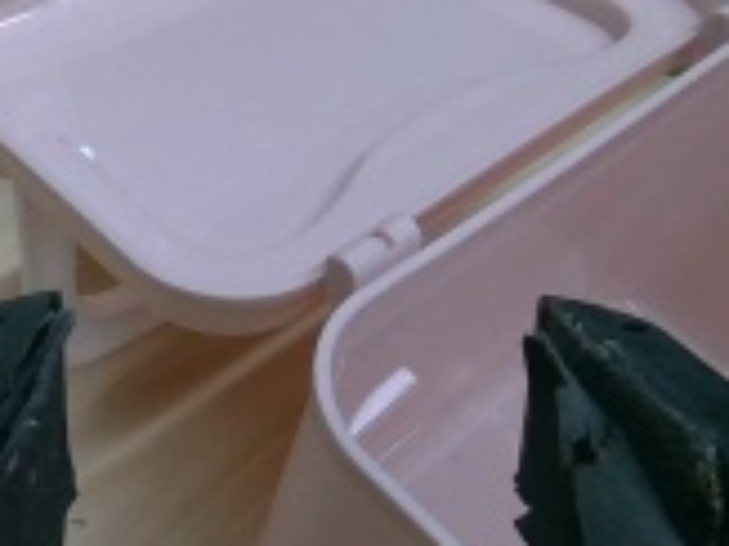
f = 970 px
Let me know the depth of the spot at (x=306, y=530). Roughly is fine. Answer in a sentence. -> The image puts the spot at (x=306, y=530) at a depth of 8 inches.
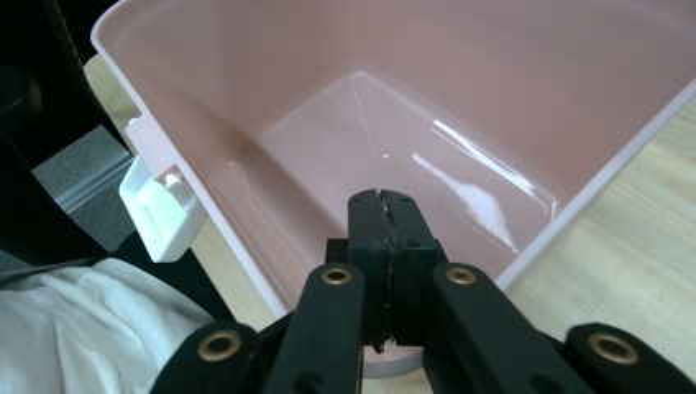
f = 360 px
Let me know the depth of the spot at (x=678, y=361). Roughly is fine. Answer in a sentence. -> The image puts the spot at (x=678, y=361) at a depth of 7 inches.
